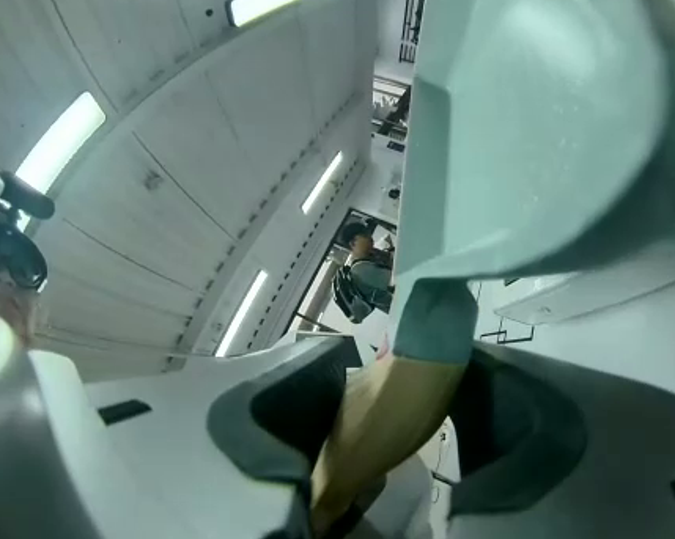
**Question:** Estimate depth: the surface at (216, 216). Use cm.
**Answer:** 239 cm

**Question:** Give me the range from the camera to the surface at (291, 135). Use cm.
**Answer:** 276 cm

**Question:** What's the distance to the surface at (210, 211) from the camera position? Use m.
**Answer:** 2.27 m

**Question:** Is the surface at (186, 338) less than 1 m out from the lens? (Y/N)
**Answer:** N

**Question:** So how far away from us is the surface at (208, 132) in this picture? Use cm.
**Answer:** 178 cm

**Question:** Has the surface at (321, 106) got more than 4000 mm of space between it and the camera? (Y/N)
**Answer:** N

